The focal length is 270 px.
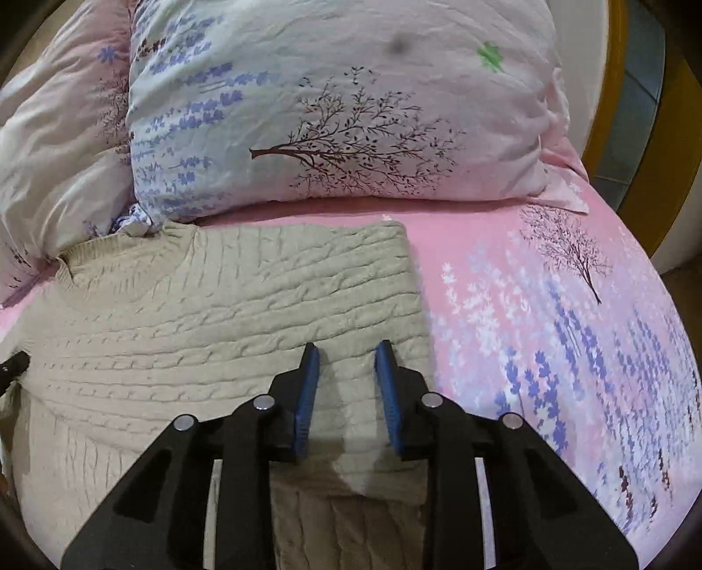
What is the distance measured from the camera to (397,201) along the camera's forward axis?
20.8cm

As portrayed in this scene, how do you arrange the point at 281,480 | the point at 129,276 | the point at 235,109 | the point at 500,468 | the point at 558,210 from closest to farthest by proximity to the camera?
the point at 500,468
the point at 281,480
the point at 235,109
the point at 129,276
the point at 558,210

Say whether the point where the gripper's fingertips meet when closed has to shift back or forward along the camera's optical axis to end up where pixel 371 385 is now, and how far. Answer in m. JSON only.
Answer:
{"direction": "back", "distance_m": 0.018}

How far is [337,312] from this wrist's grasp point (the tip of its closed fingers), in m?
0.025

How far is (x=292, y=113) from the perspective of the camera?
0.139 meters

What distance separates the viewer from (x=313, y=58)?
4.54 inches

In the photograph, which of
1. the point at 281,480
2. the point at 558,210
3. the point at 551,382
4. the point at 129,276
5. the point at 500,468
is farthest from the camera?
the point at 558,210

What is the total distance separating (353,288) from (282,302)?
4.0 centimetres

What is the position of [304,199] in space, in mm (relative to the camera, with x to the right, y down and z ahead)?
(-37, -71, 210)

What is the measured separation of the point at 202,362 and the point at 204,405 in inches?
0.96

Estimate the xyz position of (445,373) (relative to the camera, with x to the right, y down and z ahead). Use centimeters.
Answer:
(4.8, 4.4, 12.6)

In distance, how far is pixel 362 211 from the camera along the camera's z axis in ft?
0.660

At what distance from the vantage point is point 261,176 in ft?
0.553

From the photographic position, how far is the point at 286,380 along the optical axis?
0.092 metres

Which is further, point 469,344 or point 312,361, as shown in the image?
point 469,344

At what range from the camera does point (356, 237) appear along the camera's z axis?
0.512ft

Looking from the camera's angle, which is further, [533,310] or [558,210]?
[558,210]

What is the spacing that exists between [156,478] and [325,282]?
0.395 ft

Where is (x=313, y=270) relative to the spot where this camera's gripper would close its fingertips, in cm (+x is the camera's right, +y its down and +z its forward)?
(-2.1, -4.6, 2.1)

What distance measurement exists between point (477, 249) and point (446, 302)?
0.179ft

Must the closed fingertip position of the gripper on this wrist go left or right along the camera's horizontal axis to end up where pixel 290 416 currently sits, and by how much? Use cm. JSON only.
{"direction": "left", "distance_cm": 1.9}

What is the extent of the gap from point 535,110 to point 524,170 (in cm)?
5.9

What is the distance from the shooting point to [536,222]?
19.5 centimetres

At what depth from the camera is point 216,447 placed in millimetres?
63

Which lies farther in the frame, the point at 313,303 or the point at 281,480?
the point at 313,303

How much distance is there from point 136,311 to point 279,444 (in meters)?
0.159

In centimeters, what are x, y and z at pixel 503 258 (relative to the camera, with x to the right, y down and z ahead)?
(10.9, -2.0, 16.9)
